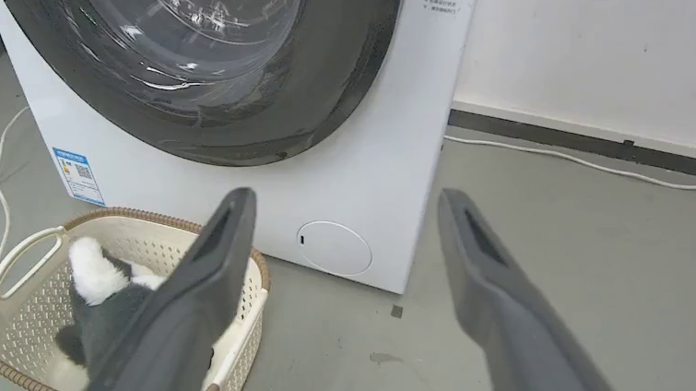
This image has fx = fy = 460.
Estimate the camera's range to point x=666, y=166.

97.9 cm

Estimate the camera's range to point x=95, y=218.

58.8 cm

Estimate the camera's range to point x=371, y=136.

50.8 cm

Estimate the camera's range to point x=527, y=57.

92.3 cm

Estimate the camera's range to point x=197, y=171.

63.2 cm

